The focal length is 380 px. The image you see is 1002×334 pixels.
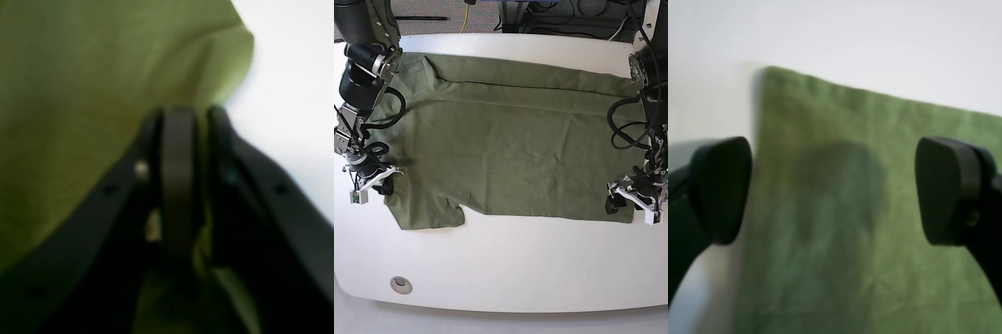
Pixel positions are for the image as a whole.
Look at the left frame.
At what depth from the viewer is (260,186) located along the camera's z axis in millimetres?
83

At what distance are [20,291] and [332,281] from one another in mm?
48

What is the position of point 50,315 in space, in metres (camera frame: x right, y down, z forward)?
(-0.016, 0.021, 0.055)

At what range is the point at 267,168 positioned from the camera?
0.088 m

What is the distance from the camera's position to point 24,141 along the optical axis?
0.136 meters

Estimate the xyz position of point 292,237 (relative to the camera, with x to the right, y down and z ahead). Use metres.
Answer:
(0.023, 0.013, 0.068)

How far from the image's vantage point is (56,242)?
71mm

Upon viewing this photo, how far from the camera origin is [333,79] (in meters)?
0.124

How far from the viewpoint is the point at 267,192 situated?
0.081 metres

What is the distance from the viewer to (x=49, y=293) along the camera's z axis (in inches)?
2.33

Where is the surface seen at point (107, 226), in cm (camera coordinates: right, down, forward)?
(-1.1, 1.1, 7.5)

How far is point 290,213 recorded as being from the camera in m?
0.075

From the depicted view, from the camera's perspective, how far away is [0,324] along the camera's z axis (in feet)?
0.176
